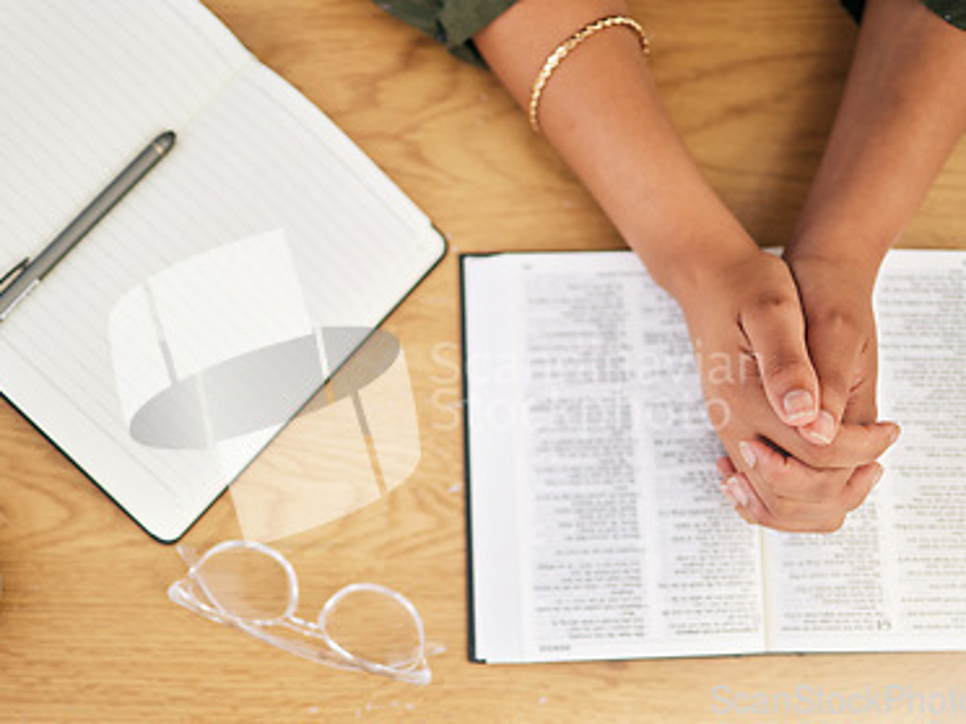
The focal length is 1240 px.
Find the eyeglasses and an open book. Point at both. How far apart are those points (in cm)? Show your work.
Eyeglasses: pixel (273, 605), depth: about 59.5 cm
Open book: pixel (655, 496), depth: about 60.6 cm
Offset in the image plane: about 19.3 cm
Depth offset = 60.6 - 59.5 = 1.1 cm
Straight-line distance = sqrt(offset in the image plane^2 + depth offset^2) = sqrt(19.3^2 + 1.1^2) = 19.3 cm
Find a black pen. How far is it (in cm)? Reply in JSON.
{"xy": [63, 242], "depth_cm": 58.4}
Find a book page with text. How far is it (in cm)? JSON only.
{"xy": [595, 473], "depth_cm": 60.6}
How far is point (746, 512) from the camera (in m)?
0.595
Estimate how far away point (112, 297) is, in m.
0.587
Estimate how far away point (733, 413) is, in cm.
58.8
